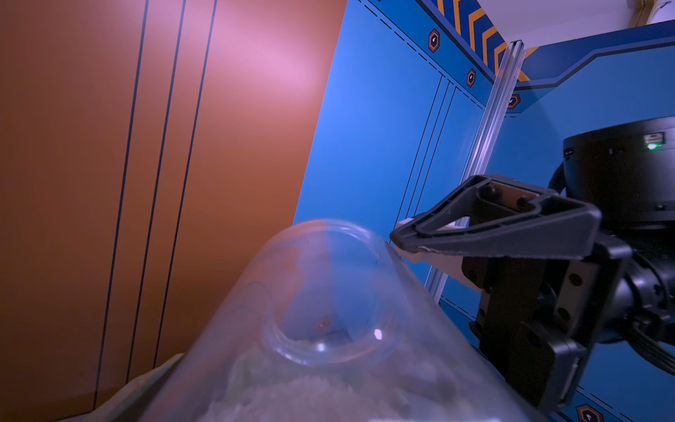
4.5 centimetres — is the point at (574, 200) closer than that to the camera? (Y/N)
N
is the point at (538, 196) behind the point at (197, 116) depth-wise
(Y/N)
N
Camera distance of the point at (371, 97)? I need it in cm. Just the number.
51.9
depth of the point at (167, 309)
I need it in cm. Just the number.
41.0
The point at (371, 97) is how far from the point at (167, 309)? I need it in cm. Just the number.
55.1
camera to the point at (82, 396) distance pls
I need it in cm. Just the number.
37.6
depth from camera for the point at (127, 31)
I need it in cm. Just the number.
29.6
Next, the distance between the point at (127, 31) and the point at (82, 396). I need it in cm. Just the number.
51.6
